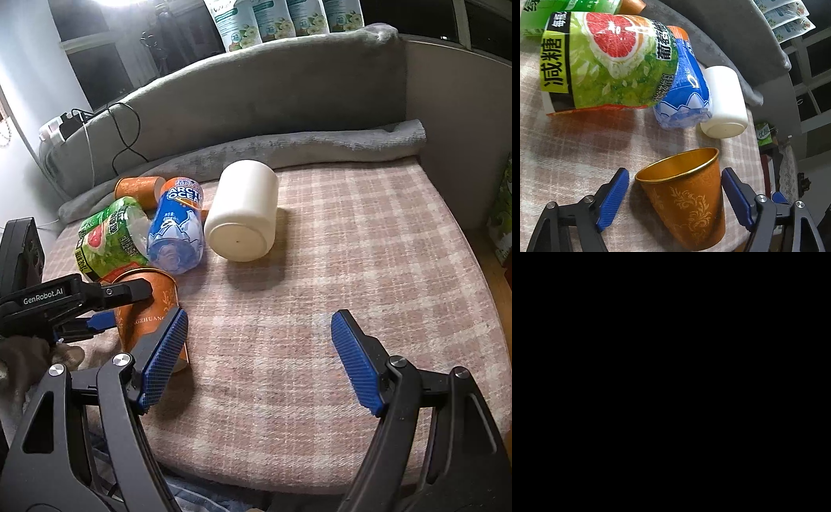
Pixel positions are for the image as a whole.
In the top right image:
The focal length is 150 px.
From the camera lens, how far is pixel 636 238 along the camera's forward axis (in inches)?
3.84

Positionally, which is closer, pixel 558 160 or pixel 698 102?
pixel 558 160

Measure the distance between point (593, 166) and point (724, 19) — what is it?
0.34 m

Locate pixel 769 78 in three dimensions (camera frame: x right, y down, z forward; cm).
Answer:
(30.1, -15.7, 37.7)

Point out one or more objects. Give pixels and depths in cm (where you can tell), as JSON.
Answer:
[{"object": "white cup", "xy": [725, 105], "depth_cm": 17.2}, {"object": "grapefruit-label bottle", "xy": [607, 66], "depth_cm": 6.8}, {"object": "orange cup", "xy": [690, 196], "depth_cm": 8.5}, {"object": "plaid cloth", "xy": [525, 151]}, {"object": "green tea bottle", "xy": [568, 5]}, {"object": "blue bottle", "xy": [683, 87], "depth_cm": 12.5}]

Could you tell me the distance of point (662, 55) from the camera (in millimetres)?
86

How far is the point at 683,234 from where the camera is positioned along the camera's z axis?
0.298ft

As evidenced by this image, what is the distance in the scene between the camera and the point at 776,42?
0.26m

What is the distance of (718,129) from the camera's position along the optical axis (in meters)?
0.19

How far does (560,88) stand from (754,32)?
14.59 inches

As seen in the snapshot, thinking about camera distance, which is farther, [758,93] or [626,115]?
[758,93]

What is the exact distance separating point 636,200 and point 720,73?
7.54 inches

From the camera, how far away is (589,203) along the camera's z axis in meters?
0.06

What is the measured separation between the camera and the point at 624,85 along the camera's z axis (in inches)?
3.20

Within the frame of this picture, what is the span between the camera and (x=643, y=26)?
0.248 ft

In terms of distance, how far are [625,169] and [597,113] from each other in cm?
5.7

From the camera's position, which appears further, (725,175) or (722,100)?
(722,100)

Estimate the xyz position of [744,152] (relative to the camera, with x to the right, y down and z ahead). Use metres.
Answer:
(0.153, 0.059, 0.292)
